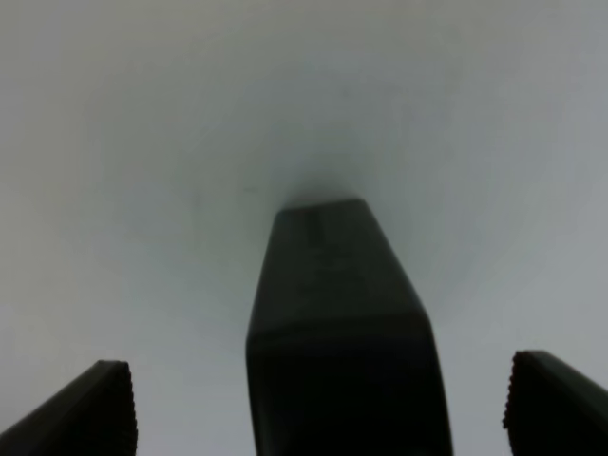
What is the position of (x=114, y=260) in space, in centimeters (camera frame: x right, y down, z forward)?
(-6.6, 1.3, 20.5)

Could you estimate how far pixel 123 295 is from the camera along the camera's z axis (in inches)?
8.21

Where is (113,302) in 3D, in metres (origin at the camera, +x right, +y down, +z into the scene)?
(-0.068, 0.028, 0.209)

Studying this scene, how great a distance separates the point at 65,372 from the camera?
0.706 ft

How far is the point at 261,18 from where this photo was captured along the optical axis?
0.18 meters

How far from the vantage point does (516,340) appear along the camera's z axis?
213mm

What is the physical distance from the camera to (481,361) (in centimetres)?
21.5

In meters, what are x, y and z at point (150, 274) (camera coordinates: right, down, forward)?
(-0.054, 0.018, 0.206)

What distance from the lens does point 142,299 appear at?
8.22 inches

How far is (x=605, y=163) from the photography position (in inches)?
7.65

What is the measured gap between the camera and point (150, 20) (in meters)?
0.18

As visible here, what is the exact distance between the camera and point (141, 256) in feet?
0.67
